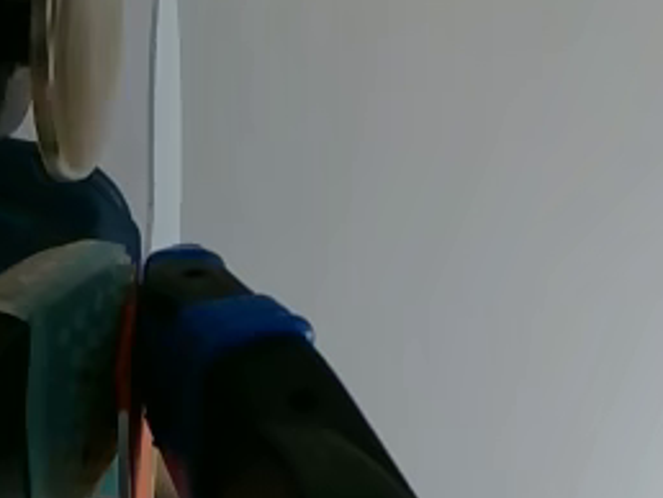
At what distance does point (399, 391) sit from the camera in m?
1.05

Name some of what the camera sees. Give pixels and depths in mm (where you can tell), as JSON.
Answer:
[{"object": "metal plate", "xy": [78, 26], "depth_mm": 148}, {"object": "disc", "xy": [165, 85]}]

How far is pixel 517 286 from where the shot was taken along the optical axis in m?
0.99

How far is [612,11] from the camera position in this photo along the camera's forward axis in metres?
0.87

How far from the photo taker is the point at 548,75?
89.4cm

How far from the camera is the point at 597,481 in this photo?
1115 millimetres

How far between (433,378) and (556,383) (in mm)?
125

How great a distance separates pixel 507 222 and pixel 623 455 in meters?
0.32

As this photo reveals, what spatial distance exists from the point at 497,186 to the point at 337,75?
0.18 meters

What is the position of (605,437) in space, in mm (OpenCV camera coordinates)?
(284, 198, 1085)

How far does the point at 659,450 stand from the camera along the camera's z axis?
1.09 m

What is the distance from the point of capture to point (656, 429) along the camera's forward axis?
1.08 meters

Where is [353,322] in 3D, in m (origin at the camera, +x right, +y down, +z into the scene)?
(0.020, 0.073, 1.006)

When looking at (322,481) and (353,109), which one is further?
(353,109)

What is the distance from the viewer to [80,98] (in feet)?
0.51

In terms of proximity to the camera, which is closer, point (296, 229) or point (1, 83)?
point (1, 83)

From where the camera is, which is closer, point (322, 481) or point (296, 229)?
point (322, 481)

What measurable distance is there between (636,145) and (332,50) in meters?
0.29
